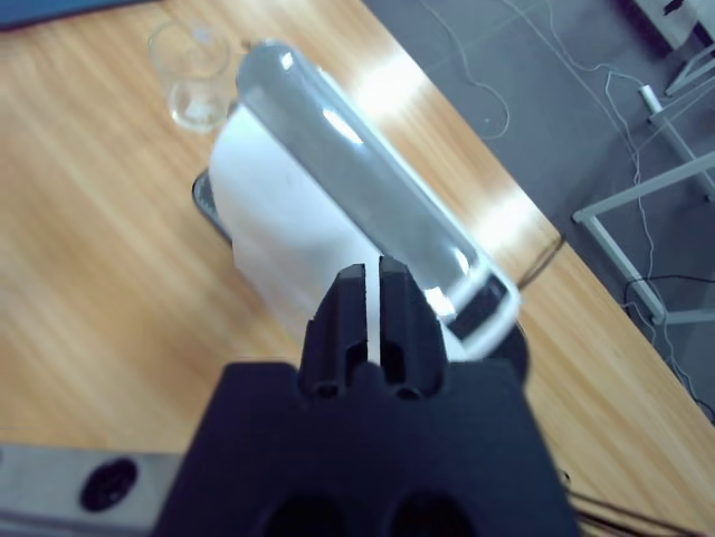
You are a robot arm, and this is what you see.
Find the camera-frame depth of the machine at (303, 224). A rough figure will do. The machine at (303, 224) sits about 18 cm away.
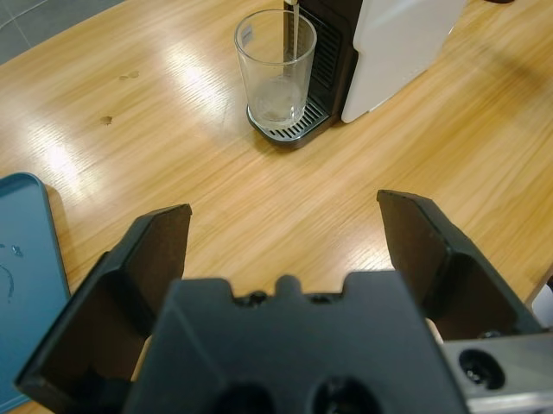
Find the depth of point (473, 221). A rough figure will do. Point (473, 221) sits about 28 cm away.
